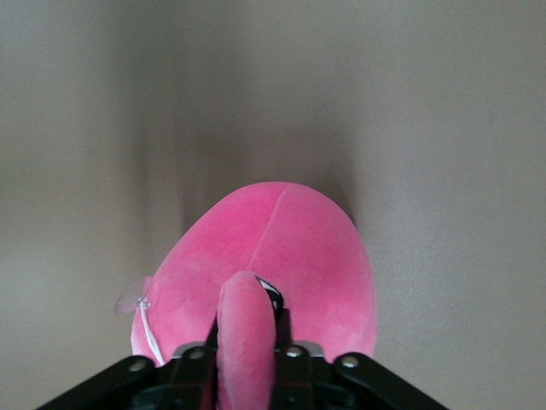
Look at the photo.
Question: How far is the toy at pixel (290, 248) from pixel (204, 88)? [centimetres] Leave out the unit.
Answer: 19.8

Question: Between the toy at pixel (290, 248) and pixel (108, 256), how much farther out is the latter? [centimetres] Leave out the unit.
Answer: 14.9

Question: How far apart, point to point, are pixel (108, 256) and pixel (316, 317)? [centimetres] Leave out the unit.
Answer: 25.3

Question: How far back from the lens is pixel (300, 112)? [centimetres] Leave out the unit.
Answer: 29.5

